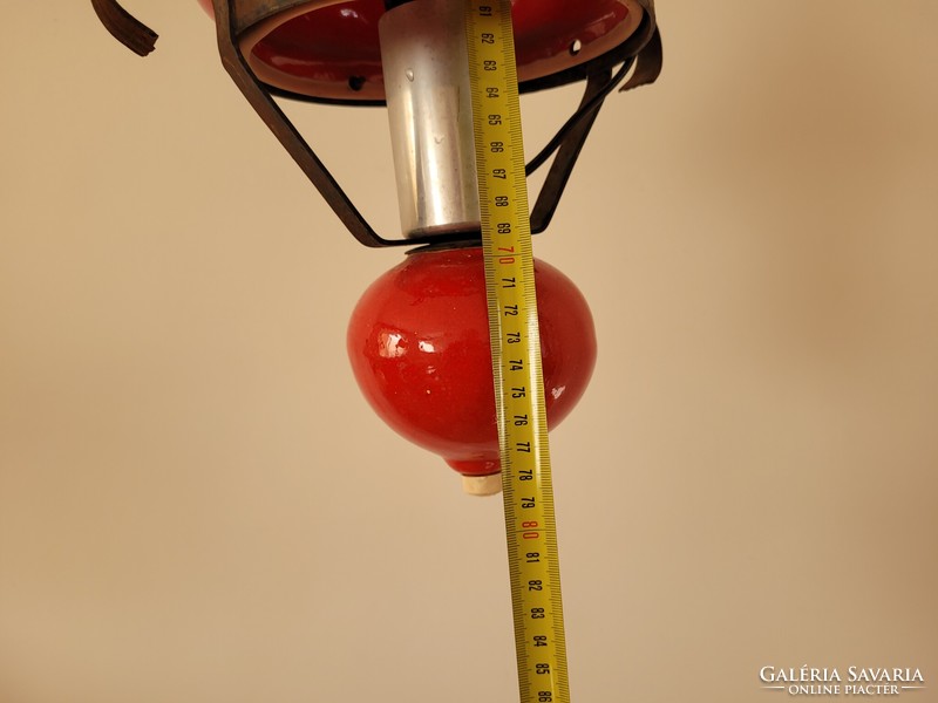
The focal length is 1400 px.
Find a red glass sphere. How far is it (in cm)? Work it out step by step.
Pixel: (455, 353)
Endpoints: (349, 353), (593, 353)
Size in pixels = 593 - 349 = 244 px
Physical size ~ 9.3 cm
Distance = focal length * physical size / size in pixels = 1400 * 9.3 / 244 = 53.4 cm
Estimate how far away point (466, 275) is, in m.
0.53
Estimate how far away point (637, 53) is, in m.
0.57
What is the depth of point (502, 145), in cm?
52.2
